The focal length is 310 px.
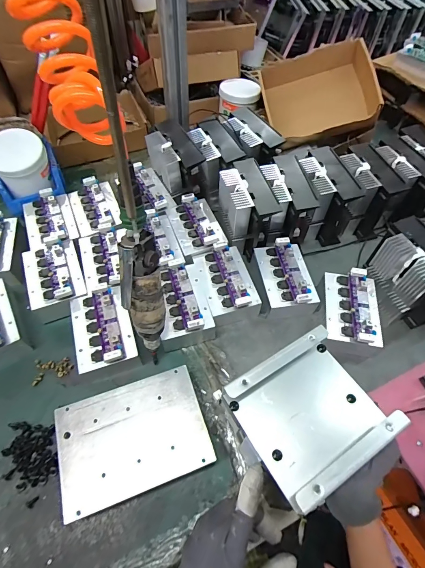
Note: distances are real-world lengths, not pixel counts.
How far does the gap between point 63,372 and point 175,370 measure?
17.2 centimetres

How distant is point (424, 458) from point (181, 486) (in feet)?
1.040

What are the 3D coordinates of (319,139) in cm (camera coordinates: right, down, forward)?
(22.6, -30.5, 65.5)

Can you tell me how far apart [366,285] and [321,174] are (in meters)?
0.203

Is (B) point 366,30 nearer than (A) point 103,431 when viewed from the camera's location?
No

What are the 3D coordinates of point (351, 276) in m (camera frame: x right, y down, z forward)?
(0.224, -0.013, 0.501)

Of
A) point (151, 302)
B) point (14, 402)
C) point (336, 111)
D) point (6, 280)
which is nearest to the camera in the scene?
point (151, 302)

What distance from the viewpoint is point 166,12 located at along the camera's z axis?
479mm

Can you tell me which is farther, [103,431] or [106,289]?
[106,289]

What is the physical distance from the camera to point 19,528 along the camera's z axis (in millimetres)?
354

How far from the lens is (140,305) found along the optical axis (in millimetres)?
365

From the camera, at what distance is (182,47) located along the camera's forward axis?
526mm

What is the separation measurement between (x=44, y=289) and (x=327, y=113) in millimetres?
713

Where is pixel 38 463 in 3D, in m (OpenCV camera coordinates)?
(-0.216, 0.223, 0.385)

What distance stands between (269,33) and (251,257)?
0.866 meters

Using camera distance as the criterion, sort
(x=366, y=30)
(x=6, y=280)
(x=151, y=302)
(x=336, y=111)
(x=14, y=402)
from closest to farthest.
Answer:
(x=151, y=302), (x=14, y=402), (x=6, y=280), (x=336, y=111), (x=366, y=30)

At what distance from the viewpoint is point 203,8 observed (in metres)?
0.759

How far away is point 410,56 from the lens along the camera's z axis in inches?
28.92

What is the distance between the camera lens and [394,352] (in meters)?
0.492

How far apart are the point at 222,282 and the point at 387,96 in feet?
2.305

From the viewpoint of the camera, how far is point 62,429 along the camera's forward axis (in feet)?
1.209

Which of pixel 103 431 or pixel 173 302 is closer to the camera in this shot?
pixel 103 431

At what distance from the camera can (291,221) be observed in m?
0.513
